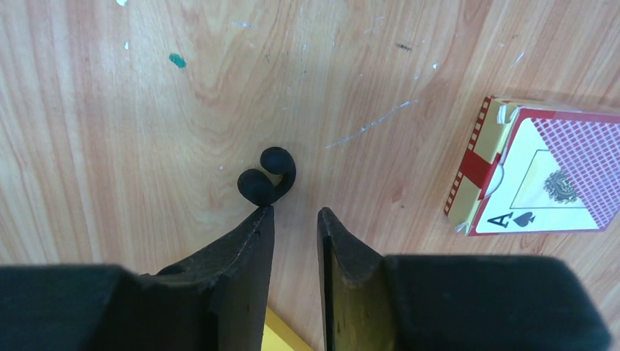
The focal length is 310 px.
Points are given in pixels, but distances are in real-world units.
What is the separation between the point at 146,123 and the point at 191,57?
32mm

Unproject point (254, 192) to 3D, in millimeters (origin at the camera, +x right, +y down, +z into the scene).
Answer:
(-23, 8, 139)

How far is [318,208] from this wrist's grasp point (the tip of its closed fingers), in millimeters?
14

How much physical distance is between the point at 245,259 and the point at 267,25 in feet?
0.27

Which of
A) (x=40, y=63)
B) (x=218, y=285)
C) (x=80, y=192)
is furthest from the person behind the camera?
(x=80, y=192)

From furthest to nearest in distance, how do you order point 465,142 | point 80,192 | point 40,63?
point 465,142
point 80,192
point 40,63

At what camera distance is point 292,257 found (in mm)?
168

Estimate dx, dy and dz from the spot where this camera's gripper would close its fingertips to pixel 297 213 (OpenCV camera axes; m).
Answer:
(0.001, 0.002, 0.006)

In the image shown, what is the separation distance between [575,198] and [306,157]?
138mm

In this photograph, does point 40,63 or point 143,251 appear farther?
point 143,251

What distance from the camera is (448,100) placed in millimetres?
142

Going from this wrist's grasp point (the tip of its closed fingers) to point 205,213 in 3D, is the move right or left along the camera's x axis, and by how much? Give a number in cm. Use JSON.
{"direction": "left", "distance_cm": 4.1}

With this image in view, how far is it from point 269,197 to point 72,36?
92mm

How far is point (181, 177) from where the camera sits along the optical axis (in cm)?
13.6

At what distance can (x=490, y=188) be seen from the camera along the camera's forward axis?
0.14 meters

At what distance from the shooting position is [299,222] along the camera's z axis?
6.24 inches

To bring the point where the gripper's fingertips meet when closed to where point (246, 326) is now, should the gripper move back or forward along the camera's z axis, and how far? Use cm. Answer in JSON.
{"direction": "back", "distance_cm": 6.2}

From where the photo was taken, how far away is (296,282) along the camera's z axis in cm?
17.8

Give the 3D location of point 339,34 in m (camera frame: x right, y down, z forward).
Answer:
(0.013, -0.054, 0.120)

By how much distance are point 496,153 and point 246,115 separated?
0.359ft

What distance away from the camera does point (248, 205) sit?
14.8cm

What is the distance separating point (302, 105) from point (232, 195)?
0.171ft

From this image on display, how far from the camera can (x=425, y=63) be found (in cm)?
13.2

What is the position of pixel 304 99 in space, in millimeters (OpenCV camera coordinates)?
(-1, -31, 129)

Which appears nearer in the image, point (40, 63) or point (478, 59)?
point (40, 63)

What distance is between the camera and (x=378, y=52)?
0.13 metres

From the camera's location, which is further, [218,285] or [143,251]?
[143,251]
